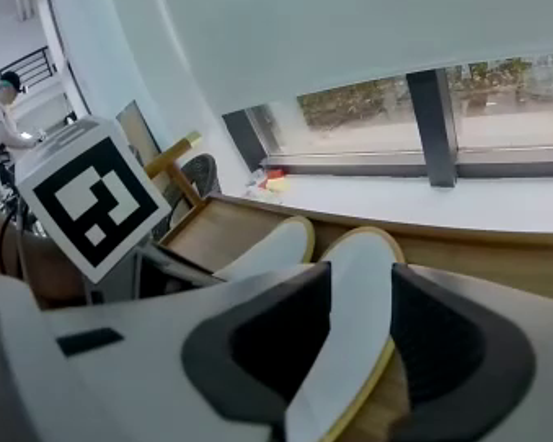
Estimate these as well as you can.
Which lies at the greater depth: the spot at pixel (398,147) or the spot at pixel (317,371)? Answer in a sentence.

Given the spot at pixel (398,147) and the spot at pixel (317,371), the farther one from the lens is the spot at pixel (398,147).

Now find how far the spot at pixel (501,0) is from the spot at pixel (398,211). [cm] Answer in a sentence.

The 3D distance between the spot at pixel (398,211) and the spot at pixel (501,0) comes to 59.2 cm.

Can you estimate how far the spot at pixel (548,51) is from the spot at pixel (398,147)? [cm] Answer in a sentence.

The straight-line distance between the spot at pixel (398,147) and the spot at pixel (548,51) is 61.4 cm.

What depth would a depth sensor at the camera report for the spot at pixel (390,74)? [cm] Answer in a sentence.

The depth of the spot at pixel (390,74) is 44.0 cm.

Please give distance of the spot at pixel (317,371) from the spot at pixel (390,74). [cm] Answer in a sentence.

As the crow flies, the spot at pixel (317,371) to the spot at pixel (390,74) is 55.3 cm.

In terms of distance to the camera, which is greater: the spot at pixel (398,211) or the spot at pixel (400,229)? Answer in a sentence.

Comparing how far the spot at pixel (398,211) and the spot at pixel (400,229) are from the camera, the farther is the spot at pixel (398,211).

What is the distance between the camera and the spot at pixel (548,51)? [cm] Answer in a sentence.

The depth of the spot at pixel (548,51) is 18.1 cm.

